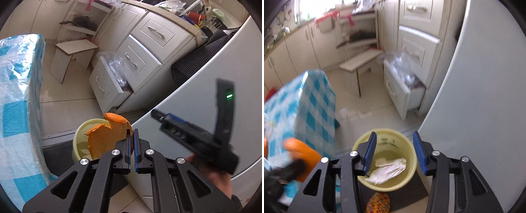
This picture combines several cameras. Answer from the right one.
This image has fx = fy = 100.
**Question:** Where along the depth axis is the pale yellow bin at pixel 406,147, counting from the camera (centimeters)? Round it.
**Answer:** 37 centimeters

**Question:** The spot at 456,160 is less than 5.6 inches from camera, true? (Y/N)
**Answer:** Y

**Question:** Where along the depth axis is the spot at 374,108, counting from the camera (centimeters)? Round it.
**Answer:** 73 centimeters

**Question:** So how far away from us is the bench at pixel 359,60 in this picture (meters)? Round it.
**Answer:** 0.67 meters

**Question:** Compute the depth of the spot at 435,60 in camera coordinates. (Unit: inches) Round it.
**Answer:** 13 inches

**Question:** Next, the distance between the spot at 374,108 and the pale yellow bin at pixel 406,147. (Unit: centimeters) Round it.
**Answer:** 44 centimeters

